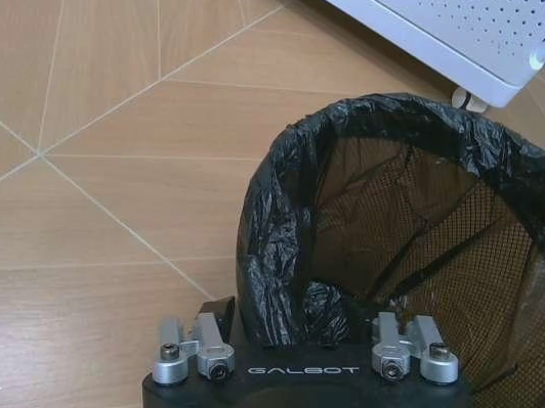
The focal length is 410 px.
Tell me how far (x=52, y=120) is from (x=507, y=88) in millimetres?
655

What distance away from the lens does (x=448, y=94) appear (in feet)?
2.341

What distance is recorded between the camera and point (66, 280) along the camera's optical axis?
16.49 inches

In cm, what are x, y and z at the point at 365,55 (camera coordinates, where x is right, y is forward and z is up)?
(16.5, 72.6, 26.4)

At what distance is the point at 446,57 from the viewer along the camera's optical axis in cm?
63.7

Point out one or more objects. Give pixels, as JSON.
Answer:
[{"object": "trash bin", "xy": [422, 232]}]

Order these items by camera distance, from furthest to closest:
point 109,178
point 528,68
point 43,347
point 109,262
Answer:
point 528,68
point 109,178
point 109,262
point 43,347

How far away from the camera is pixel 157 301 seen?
0.429m

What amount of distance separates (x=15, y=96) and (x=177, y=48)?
0.240 m

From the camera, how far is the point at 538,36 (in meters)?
0.553

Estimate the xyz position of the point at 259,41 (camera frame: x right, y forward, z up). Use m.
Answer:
(-0.021, 0.686, 0.273)

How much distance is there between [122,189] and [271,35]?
388 millimetres

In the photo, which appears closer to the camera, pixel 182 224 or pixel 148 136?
pixel 182 224

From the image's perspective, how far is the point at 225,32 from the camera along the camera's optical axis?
0.679 m

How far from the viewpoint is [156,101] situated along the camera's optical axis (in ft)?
1.883

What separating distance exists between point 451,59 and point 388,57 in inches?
5.07

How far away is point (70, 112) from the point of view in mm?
535

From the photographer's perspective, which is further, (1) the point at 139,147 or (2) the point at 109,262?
(1) the point at 139,147
